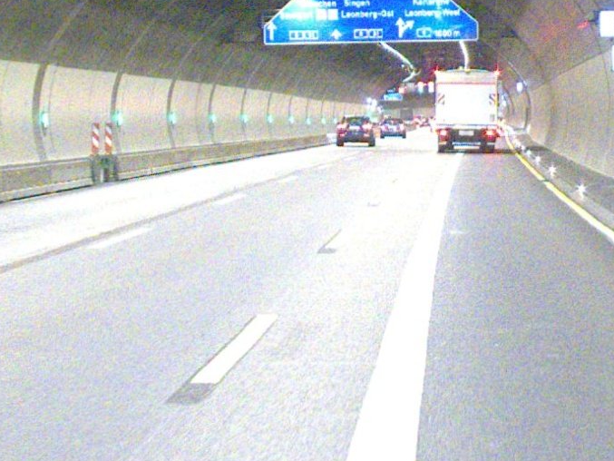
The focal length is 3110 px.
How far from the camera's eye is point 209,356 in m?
19.5

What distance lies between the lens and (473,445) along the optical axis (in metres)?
14.5

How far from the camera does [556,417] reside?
15.7 metres

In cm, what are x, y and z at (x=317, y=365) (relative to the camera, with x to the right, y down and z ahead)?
(7, 82, 1895)

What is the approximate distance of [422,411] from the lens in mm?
16090

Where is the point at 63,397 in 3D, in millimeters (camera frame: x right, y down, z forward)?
(-1310, 890, 16859)

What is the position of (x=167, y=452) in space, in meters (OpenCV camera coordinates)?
(-0.63, 0.99, 14.10)

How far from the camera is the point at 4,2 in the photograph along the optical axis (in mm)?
78599

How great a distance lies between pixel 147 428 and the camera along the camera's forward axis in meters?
15.0

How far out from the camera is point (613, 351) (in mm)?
19969

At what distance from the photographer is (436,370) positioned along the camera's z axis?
18.7m

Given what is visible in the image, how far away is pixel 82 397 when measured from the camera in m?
16.6
